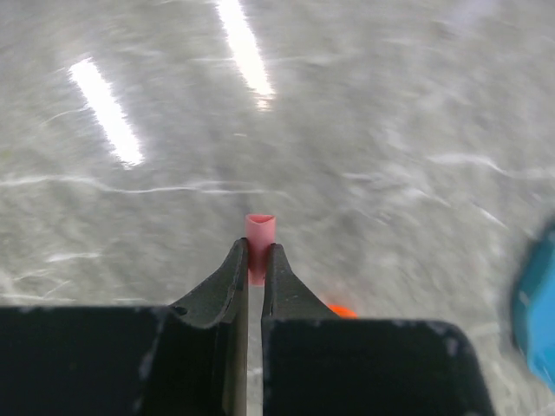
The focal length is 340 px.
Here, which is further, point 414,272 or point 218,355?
point 414,272

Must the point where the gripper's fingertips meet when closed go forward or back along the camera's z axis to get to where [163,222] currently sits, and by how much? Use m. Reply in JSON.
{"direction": "forward", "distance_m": 0.041}

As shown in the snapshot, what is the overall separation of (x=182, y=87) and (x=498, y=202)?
0.214m

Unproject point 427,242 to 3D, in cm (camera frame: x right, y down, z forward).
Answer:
(10.2, 2.2, 22.8)

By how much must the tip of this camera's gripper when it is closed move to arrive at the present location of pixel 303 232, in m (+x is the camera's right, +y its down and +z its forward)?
(0.023, -0.004, 0.059)

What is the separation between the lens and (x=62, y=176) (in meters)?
0.173

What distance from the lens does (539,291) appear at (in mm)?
236

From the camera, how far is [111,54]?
6.34 inches

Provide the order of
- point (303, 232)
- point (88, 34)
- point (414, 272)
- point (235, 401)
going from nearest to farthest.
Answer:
point (235, 401), point (88, 34), point (303, 232), point (414, 272)

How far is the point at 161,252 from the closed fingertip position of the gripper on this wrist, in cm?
7.6

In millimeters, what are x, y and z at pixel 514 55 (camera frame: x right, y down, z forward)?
(141, -92, 199)

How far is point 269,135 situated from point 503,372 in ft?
0.922

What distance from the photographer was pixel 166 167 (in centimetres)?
18.2

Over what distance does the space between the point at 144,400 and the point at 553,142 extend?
0.922 feet

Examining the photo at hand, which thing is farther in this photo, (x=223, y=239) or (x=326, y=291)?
(x=326, y=291)

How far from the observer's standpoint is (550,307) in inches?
10.07

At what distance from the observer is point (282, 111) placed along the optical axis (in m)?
0.184

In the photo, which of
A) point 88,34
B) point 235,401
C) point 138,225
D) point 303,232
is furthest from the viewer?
point 303,232

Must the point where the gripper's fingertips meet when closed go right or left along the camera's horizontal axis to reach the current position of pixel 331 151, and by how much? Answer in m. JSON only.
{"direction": "right", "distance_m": 0.038}

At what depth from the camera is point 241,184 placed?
192 millimetres

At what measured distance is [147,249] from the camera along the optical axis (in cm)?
19.3

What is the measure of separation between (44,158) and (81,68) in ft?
0.159

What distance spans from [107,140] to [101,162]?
1.2 centimetres

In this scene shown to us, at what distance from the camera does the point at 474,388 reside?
3.0cm

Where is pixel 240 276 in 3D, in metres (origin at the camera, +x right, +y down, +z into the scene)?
(-0.011, 0.020, 0.103)

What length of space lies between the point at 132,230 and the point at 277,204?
0.083m

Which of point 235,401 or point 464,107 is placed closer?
point 235,401
